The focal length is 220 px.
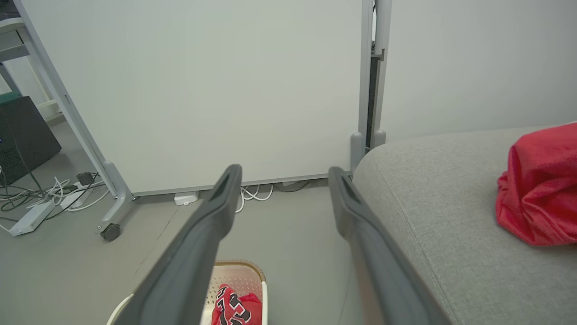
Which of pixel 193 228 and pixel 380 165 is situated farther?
pixel 380 165

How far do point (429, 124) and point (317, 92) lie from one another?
410 mm

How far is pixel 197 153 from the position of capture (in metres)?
0.818

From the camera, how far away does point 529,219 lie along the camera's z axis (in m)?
0.210

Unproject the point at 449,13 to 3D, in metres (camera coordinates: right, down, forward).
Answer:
(0.442, -0.399, 0.574)

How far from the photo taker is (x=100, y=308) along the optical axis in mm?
584

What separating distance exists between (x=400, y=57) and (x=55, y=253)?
4.538 feet

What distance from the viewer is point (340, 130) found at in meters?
0.766

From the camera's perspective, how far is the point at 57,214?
98.9cm

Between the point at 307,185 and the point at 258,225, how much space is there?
0.905 ft

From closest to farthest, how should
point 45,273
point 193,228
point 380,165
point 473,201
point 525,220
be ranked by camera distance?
point 193,228
point 525,220
point 473,201
point 380,165
point 45,273

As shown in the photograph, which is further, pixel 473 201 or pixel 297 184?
pixel 297 184

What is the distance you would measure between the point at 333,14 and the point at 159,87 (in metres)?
0.565

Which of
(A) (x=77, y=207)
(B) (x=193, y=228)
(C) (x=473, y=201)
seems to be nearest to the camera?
(B) (x=193, y=228)

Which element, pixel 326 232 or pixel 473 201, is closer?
pixel 473 201

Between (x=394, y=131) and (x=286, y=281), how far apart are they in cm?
59.8

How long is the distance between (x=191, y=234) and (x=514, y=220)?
12.80 inches

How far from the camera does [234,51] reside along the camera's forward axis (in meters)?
0.638

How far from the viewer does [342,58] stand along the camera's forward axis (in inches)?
25.42

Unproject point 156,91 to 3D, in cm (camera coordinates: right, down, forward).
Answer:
(-42.0, -22.0, 69.9)

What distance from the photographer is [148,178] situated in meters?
0.882

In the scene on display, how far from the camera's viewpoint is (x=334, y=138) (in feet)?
2.568

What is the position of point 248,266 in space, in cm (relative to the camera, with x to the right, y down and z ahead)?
(-8.4, 23.4, 48.1)
